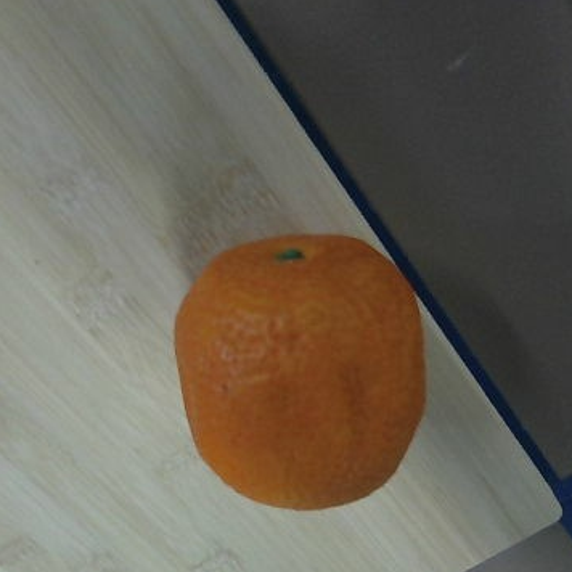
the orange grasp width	6.8 cm
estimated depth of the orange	18.5 cm
